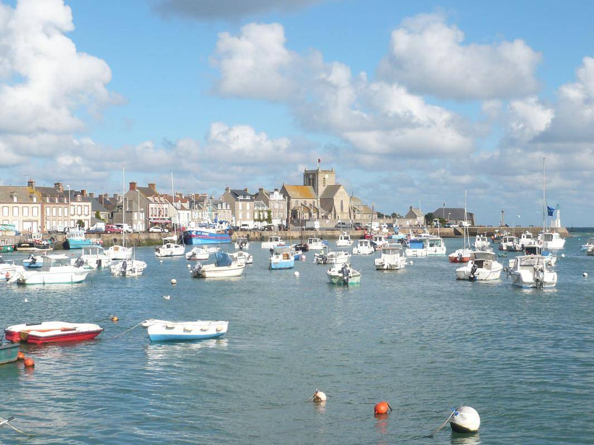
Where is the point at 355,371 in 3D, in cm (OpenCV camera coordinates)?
(217, 556, 2536)

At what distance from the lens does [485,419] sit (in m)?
19.9

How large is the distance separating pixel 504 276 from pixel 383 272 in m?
11.8

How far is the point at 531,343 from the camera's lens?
30.4m

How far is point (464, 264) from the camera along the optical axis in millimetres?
77750

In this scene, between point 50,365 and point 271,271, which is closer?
point 50,365

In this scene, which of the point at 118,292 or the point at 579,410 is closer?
the point at 579,410

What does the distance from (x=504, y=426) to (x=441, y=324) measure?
16.6 metres

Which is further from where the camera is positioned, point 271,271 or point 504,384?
point 271,271

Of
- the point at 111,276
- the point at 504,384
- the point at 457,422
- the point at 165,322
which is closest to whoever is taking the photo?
the point at 457,422

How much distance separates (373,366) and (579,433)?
8.82 metres

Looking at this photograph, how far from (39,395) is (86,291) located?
29505 mm

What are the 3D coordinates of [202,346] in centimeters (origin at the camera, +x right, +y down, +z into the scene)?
(-411, 540, 2961)

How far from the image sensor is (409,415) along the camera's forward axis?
66.6ft

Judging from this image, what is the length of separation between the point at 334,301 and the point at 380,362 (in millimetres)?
18814

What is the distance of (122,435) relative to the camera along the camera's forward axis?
1872 centimetres

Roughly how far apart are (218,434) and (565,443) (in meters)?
9.40

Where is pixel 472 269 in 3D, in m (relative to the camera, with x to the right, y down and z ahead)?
(15.11, 4.05, 58.44)

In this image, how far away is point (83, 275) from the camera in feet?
183

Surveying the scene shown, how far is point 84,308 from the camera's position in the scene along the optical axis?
1625 inches

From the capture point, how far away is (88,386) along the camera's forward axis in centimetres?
2322

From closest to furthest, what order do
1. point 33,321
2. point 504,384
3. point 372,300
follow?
point 504,384
point 33,321
point 372,300

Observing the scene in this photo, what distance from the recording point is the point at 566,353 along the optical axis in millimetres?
28266
